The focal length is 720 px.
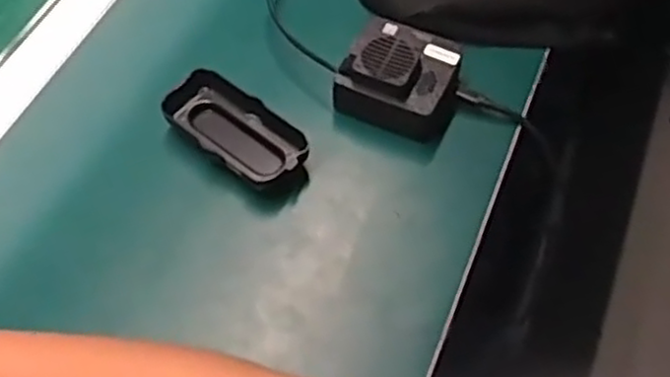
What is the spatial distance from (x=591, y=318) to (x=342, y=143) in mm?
754

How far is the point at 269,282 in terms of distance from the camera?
0.476m

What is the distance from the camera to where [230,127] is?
526mm

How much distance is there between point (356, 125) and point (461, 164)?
8.5 centimetres

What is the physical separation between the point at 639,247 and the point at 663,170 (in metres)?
0.168

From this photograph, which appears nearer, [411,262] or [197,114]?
[411,262]

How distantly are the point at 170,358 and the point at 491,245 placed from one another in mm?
656

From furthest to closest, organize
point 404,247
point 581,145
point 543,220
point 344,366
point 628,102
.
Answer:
1. point 628,102
2. point 581,145
3. point 543,220
4. point 404,247
5. point 344,366

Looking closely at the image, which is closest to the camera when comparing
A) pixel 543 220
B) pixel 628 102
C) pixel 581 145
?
pixel 543 220

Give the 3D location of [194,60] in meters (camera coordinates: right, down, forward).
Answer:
(-0.110, -0.100, 0.566)

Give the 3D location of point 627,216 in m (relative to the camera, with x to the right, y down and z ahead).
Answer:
(0.538, 0.052, 1.338)

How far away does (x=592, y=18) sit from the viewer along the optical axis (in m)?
0.600

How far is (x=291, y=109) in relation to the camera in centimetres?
55.2

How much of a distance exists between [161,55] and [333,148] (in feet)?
0.501

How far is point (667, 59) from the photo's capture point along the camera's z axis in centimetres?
137.3

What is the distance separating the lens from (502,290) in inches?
37.93

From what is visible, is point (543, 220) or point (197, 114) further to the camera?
point (543, 220)

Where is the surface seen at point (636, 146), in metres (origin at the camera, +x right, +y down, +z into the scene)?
(0.573, -0.080, 1.384)

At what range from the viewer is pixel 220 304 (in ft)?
1.544

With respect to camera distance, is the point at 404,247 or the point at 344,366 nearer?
the point at 344,366

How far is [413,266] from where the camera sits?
0.477m

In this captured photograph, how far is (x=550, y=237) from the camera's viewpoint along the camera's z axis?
1.057 metres

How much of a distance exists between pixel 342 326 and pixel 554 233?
0.689 m
